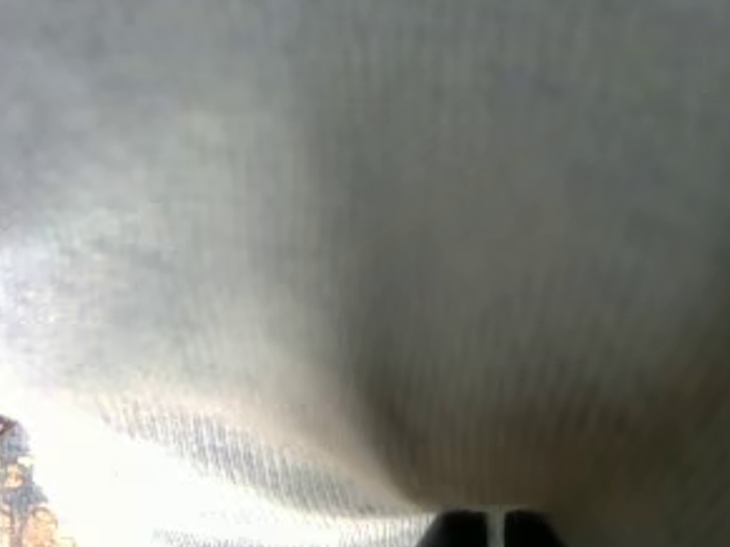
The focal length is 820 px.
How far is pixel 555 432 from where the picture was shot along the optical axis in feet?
0.285

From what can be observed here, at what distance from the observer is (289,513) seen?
0.119 meters

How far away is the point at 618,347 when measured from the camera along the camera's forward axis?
77mm

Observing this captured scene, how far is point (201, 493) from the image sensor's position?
12.5 cm

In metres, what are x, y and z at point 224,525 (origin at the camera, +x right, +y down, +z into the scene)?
(-0.020, 0.038, 0.127)

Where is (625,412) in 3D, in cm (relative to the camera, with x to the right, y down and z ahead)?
(2.7, 1.4, 8.0)

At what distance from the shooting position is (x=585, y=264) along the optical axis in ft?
0.242

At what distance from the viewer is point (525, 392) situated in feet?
0.282

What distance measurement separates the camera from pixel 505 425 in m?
0.090

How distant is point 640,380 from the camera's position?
0.253ft

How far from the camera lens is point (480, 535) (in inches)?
3.29
